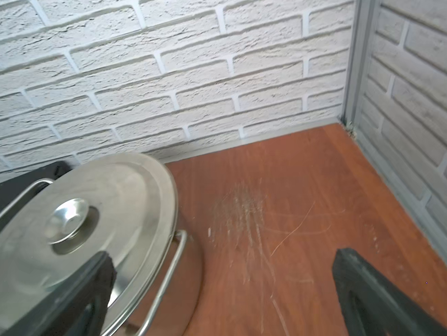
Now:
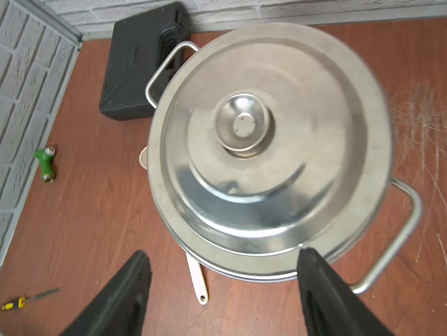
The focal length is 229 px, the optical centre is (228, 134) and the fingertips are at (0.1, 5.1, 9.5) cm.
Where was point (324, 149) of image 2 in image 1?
[127, 221]
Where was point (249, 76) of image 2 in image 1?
[84, 187]
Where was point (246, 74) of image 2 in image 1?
[82, 186]
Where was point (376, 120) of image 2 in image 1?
[167, 196]
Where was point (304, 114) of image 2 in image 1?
[116, 202]
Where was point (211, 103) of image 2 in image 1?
[47, 213]
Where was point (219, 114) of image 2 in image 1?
[51, 219]
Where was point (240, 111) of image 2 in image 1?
[71, 213]
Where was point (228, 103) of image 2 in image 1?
[61, 209]
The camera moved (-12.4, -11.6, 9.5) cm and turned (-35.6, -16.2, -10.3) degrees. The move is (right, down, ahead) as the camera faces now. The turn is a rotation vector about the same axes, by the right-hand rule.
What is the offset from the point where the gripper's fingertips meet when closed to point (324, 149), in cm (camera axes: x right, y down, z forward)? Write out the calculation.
Match in image 1: (127, 221)
Lens distortion: small
Corrected for the turn = (127, 221) rotated by (35.6, 16.2, 10.3) degrees = (200, 60)
Disparity in x = 200 - 324 = -124 px
Pixels from centre = 200 - 228 = -28 px
Depth = (focal length × move right - pixels from centre × move ahead) / disparity = (229 × (-12.4) - (-28) × 9.5) / (-124) = (-2839.6 - (-266)) / (-124) = -2573.6 / (-124) = 20.8 cm
Right of the camera ≈ 8.7 cm
Down from the camera ≈ 1.2 cm
Offset = (right, down, depth) - fingertips = (8.7, 1.2, 20.8) - (0.1, 5.1, 9.5) = (8.6, -3.9, 11.3) cm
Would closing now pinch that exact spot? no
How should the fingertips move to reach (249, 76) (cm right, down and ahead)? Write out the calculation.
Match in image 1: (84, 187)
Lens distortion: small
Corrected for the turn = (84, 187) rotated by (35.6, 16.2, 10.3) degrees = (162, 20)
Disparity in x = 162 - 249 = -87 px
Pixels from centre = 162 - 228 = -66 px
Depth = (focal length × move right - pixels from centre × move ahead) / disparity = (229 × (-12.4) - (-66) × 9.5) / (-87) = (-2839.6 - (-627)) / (-87) = -2212.6 / (-87) = 25.4 cm
Right of the camera ≈ 2.3 cm
Down from the camera ≈ -5.9 cm
Offset = (right, down, depth) - fingertips = (2.3, -5.9, 25.4) - (0.1, 5.1, 9.5) = (2.2, -11.0, 15.9) cm
Would closing now pinch that exact spot? no
